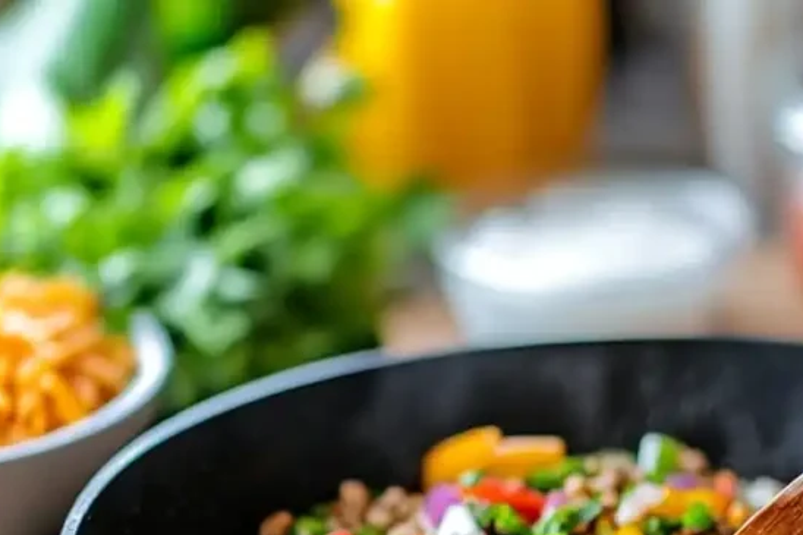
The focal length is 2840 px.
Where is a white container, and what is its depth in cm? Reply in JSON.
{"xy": [598, 258], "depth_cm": 92.6}
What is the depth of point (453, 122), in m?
1.00
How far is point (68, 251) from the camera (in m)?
0.84
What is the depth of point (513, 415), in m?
0.77
